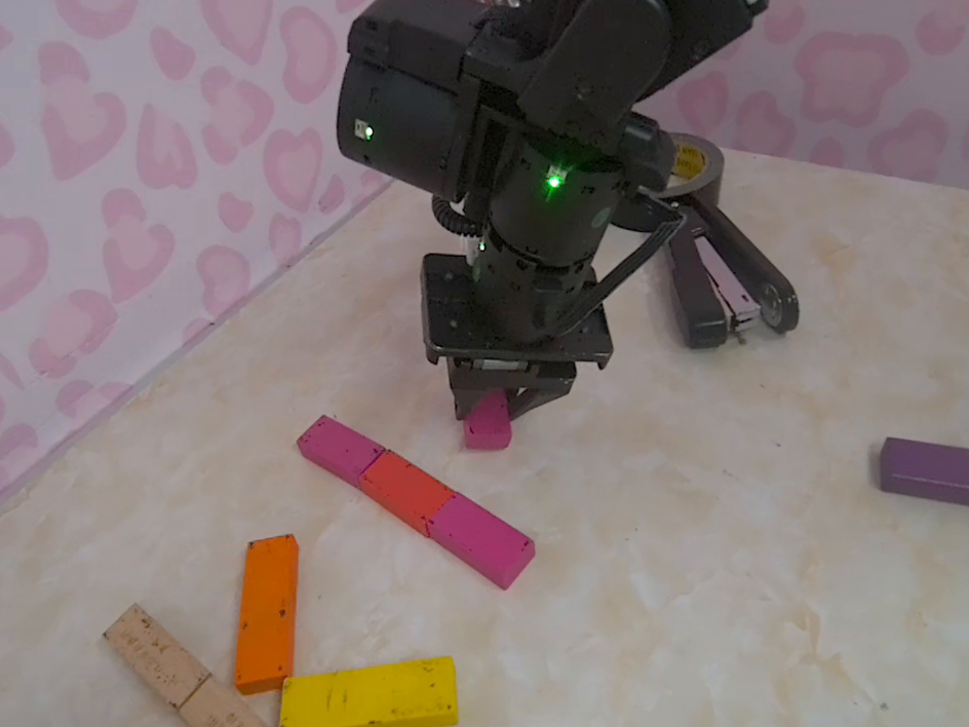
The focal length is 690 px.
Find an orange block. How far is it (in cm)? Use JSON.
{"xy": [265, 651], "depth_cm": 37.9}
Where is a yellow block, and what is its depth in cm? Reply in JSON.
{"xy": [382, 698], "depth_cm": 34.9}
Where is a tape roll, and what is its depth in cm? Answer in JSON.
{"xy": [696, 155], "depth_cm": 59.2}
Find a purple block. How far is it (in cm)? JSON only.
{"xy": [936, 471], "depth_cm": 37.6}
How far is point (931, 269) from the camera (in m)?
0.502
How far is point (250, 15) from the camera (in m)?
0.570
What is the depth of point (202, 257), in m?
0.608
